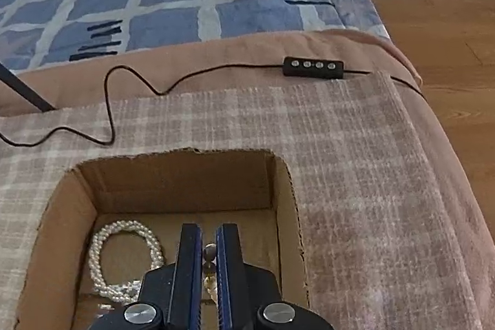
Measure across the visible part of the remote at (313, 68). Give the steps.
Real size ≈ 7.0 cm
Opposite edges: (282, 66), (344, 71)
Size in the image = √((344 − 282)² + (71 − 66)²) = 62 px
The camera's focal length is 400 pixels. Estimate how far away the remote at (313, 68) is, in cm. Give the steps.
Depth = focal length × real size ÷ size in the image = 400 × 7.0 ÷ 62 = 45.2 cm
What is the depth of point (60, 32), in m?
0.64
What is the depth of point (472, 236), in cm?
26.7
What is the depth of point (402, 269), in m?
0.25
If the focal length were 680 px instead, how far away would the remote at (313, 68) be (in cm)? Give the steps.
Depth = focal length × real size ÷ size in the image = 680 × 7.0 ÷ 62 = 76.8 cm
